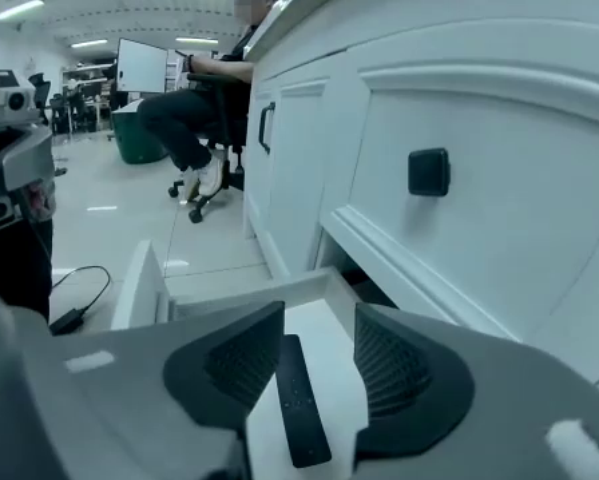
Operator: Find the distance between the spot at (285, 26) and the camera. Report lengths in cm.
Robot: 26.3cm
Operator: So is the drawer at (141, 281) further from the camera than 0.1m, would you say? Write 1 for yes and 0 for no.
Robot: 1
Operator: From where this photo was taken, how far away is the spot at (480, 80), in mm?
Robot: 64mm
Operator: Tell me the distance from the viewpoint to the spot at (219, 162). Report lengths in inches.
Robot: 42.5in
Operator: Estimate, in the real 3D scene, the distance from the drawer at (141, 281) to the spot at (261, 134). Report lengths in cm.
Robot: 44.7cm
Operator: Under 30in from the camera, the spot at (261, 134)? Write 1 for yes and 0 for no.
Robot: 1
